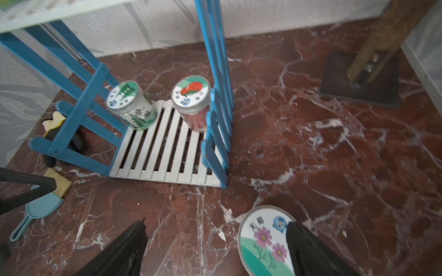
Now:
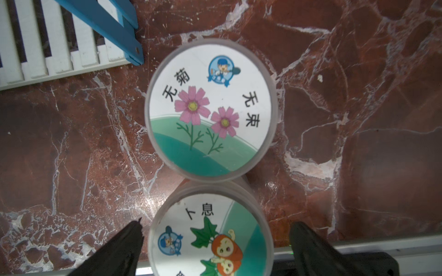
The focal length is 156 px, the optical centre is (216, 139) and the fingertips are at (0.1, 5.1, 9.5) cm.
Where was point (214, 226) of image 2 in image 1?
out of view
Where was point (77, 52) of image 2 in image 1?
[196, 175]
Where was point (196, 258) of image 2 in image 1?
out of view
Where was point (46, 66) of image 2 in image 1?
[178, 177]
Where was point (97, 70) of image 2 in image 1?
[201, 185]
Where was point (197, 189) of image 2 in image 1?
out of view
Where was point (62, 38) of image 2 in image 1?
[191, 167]
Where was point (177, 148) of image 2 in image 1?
[252, 258]
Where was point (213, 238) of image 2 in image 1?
out of view
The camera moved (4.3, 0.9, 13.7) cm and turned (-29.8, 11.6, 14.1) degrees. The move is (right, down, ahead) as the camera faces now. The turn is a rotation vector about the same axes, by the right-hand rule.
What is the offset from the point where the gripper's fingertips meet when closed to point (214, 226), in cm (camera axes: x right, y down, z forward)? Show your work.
Match in image 1: out of view, so can't triangulate
Estimated depth ≈ 10.2 cm
Right of the camera ≈ -0.1 cm
Down from the camera ≈ 5.3 cm
From the fingertips = (right, down, depth) - fingertips = (-0.1, 5.3, 10.2) - (0.1, 5.1, 9.5) = (-0.2, 0.2, 0.7) cm
Would closing now pinch that exact spot? yes
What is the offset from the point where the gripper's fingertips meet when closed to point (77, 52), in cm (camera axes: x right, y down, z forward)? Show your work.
Match in image 1: (196, 175)
Lens distortion: small
Without the rotation = (196, 175) rotated by (29.8, -11.6, -14.1) degrees = (161, 101)
Shift in x = 161 - 77 = 84 px
Pixels from centre = 161 - 216 = -55 px
Depth = (focal length * move right - pixels from centre * move ahead) / shift = (156 * 4.3 - (-55) * 13.7) / 84 = (670.8 - (-753.5)) / 84 = 1424.3 / 84 = 17.0 cm
Right of the camera ≈ -15.1 cm
Down from the camera ≈ -8.9 cm
From the fingertips = (right, down, depth) - fingertips = (-15.1, -8.9, 17.0) - (0.1, 5.1, 9.5) = (-15.2, -14.0, 7.5) cm
Would closing now pinch that exact spot? no
